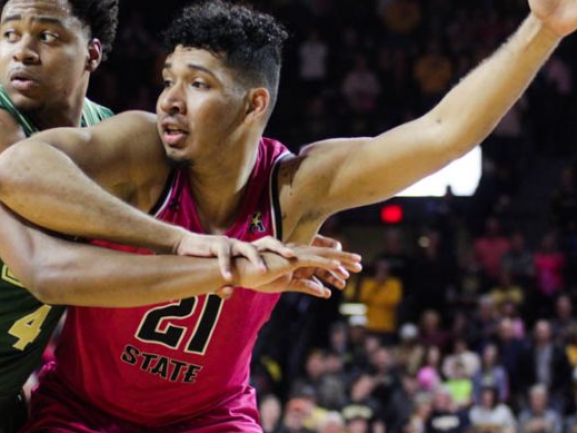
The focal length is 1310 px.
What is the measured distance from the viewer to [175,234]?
12.0ft

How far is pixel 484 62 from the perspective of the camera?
12.8 feet

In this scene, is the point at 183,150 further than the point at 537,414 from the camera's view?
No

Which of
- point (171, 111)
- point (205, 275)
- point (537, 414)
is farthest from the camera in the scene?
point (537, 414)

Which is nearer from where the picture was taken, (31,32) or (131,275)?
(131,275)

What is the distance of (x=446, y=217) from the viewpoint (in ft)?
48.8

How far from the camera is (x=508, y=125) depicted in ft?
52.0

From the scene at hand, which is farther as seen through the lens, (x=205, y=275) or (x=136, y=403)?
(x=136, y=403)

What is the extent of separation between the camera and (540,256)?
571 inches

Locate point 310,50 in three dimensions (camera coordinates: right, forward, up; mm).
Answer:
(290, 17026, 2155)

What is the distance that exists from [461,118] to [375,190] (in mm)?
428

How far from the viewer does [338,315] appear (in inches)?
568

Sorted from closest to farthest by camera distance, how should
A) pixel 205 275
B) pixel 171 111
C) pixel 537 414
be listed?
1. pixel 205 275
2. pixel 171 111
3. pixel 537 414

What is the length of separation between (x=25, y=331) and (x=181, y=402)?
1.86 ft

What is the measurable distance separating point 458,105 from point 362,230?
41.6 feet

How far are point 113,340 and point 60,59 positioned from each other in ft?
3.11

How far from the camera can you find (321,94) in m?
16.6

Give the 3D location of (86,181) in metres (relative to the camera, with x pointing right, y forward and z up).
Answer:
(-0.57, 3.66, 0.10)

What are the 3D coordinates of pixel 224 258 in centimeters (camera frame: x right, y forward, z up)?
(-17, 344, -11)

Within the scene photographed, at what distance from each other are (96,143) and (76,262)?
19.3 inches

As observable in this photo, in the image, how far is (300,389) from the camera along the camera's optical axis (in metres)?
12.6

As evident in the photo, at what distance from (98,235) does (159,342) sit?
669 millimetres

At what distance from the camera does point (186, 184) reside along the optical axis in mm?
4237
